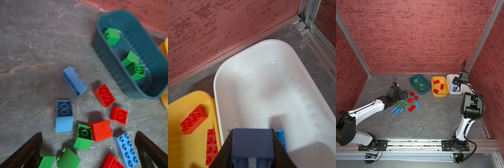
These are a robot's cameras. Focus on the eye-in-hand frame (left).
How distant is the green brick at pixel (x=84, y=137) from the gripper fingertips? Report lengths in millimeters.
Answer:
110 millimeters.
